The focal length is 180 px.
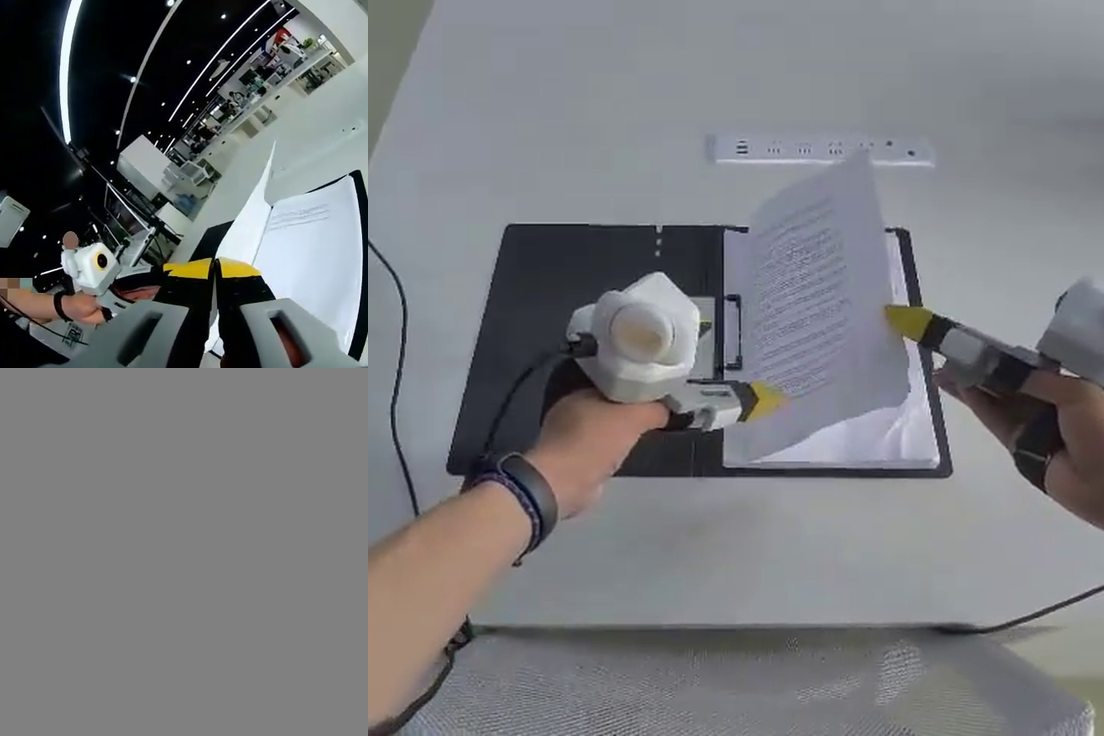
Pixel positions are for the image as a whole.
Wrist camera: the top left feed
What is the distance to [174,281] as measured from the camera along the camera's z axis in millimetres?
78

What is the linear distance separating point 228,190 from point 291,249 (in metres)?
0.501

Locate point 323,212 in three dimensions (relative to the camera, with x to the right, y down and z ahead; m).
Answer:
(0.205, 0.044, 0.200)

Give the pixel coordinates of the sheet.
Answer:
(250, 217)

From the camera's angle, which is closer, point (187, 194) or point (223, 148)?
point (223, 148)

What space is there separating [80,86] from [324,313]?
3.304 m

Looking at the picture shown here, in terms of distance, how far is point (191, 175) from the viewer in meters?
3.618

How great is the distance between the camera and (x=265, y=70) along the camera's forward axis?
377.2 centimetres

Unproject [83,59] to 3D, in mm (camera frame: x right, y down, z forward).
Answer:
(-1597, -1810, 1823)

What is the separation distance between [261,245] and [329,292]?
6.46 inches

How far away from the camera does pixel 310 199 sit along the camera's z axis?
245 millimetres

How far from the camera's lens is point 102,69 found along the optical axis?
2.248m

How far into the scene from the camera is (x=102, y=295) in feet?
0.678

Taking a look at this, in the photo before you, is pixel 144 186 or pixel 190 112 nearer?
pixel 144 186

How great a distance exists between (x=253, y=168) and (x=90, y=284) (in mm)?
629

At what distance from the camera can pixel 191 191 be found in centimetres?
402.8

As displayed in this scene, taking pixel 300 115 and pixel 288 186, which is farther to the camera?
pixel 300 115

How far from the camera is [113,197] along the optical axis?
2.212 ft
